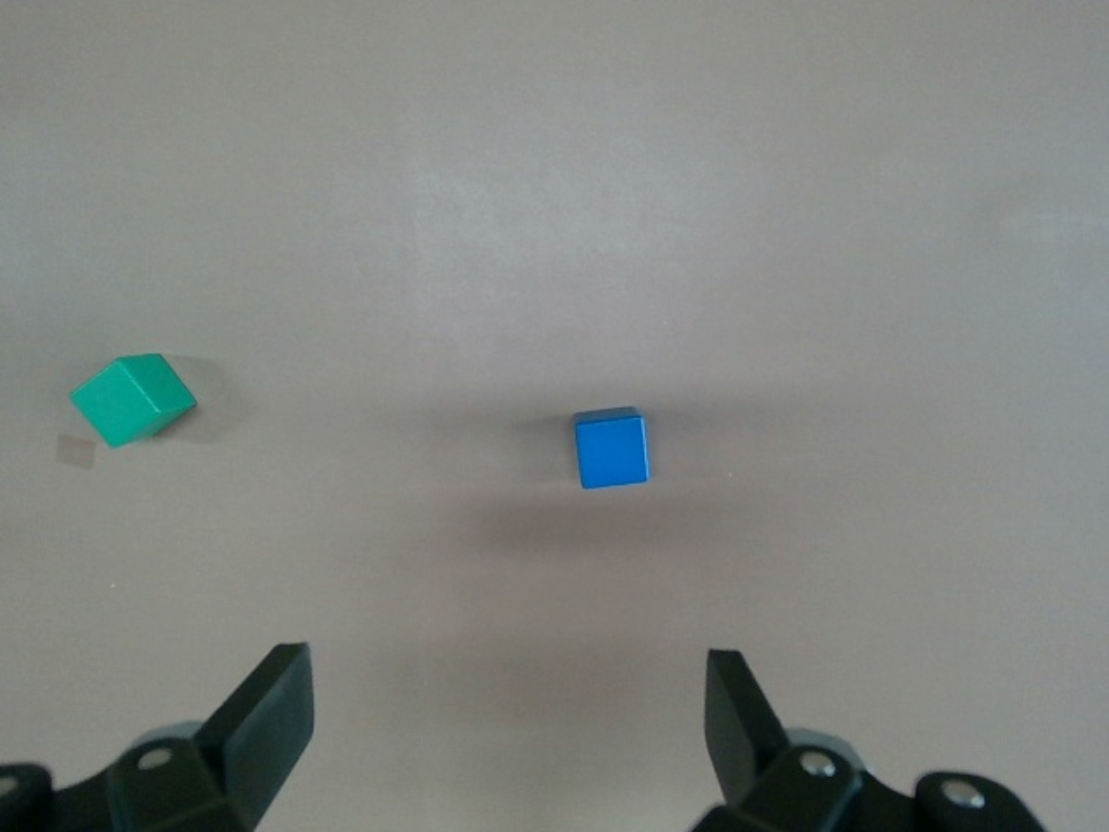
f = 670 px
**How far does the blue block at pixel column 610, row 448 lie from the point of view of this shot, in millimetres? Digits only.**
483

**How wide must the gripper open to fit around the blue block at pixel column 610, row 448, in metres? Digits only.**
0.051

